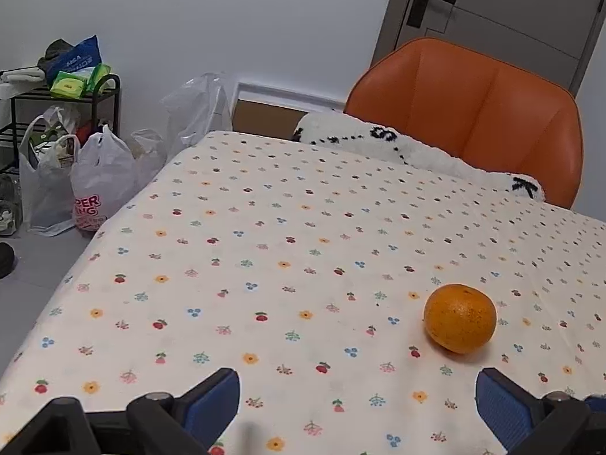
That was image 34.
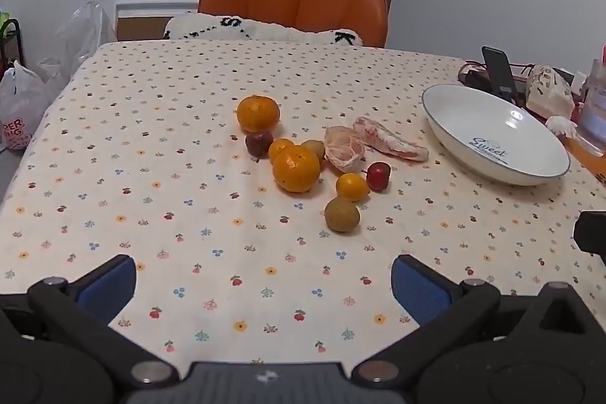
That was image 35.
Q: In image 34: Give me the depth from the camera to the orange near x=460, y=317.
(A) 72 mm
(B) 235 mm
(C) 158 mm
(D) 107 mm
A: (B)
